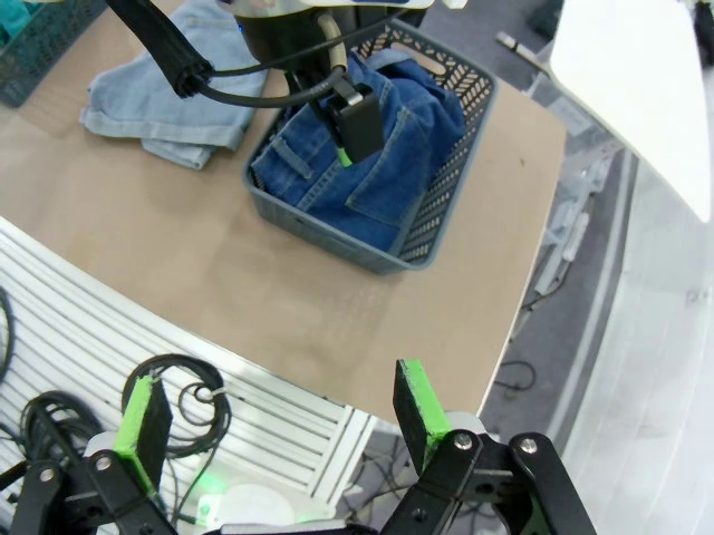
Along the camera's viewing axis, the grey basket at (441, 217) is 44 centimetres out.
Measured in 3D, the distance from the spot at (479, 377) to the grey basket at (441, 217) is 25 centimetres.
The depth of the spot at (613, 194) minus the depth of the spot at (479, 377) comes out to 123 centimetres.
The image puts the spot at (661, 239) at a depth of 145 centimetres.
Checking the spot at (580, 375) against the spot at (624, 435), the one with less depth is the spot at (624, 435).
